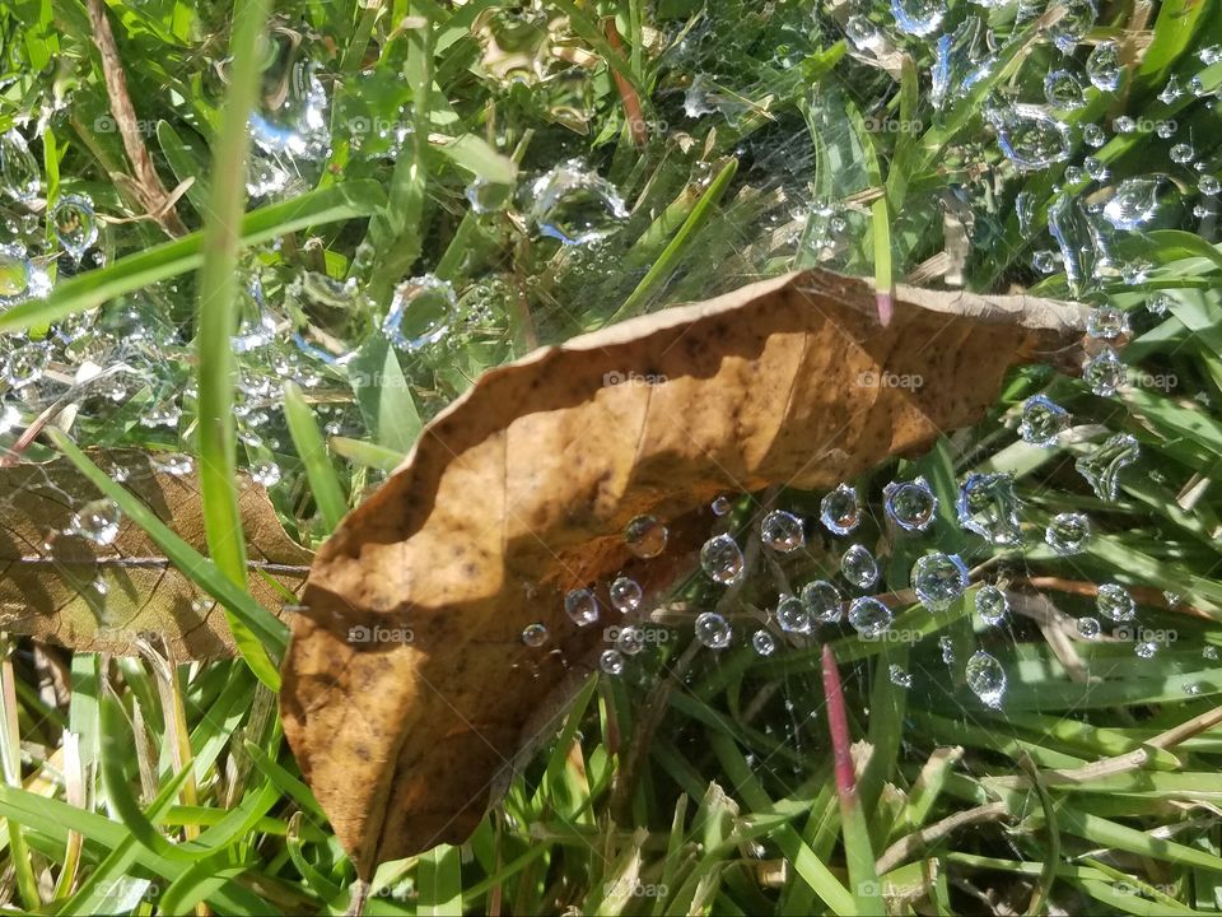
Which sits in front relative to the camera, the dead leaf fragment at [574, 508] or the dew drop at [420, 312]? Answer: The dead leaf fragment
Tell me the distance from the viewpoint to the water droplet on web at [575, 205]. No need to be exact. Answer: ~14 centimetres
